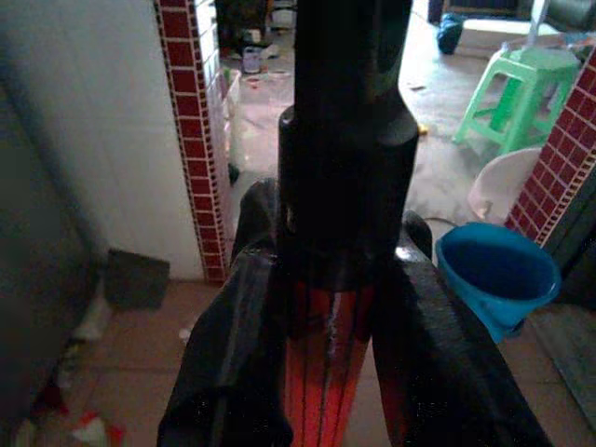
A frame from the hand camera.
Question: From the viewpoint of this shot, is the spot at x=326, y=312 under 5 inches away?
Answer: Yep.

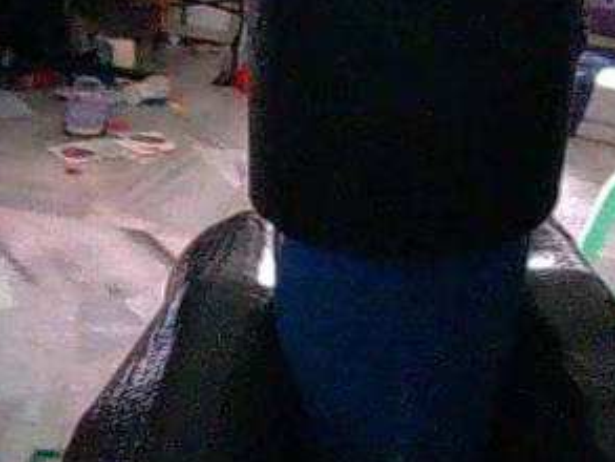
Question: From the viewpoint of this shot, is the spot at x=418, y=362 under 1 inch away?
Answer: Nope.

